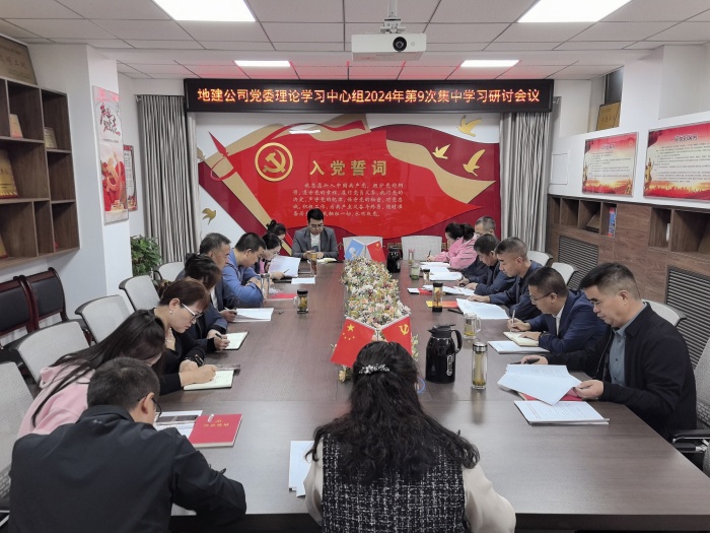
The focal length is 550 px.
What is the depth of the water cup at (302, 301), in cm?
375.2
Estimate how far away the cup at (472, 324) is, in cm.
322.3
